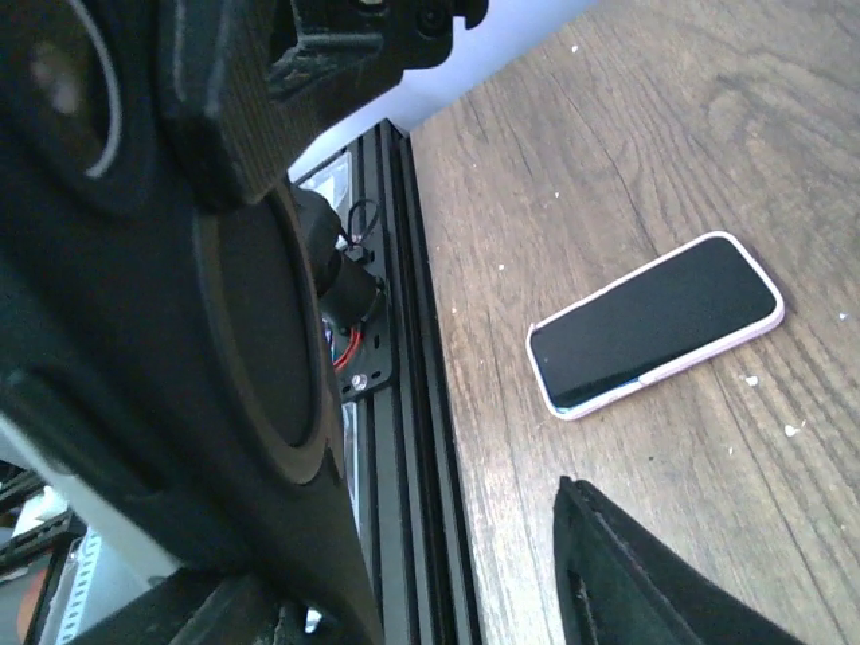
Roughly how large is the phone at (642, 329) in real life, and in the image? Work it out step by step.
Real size ≈ 15.2 cm
Endpoints: (539, 381), (763, 269)
Size in the image = √((763 − 539)² + (381 − 269)²) = 250 px
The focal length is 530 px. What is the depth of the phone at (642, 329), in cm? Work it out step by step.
Depth = focal length × real size / size in the image = 530 × 15.2 / 250 = 32.2 cm
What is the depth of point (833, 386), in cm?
27.2
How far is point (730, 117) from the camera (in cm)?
38.5
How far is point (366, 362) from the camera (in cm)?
47.8
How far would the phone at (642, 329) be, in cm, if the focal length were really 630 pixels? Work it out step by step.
Depth = focal length × real size / size in the image = 630 × 15.2 / 250 = 38.3 cm
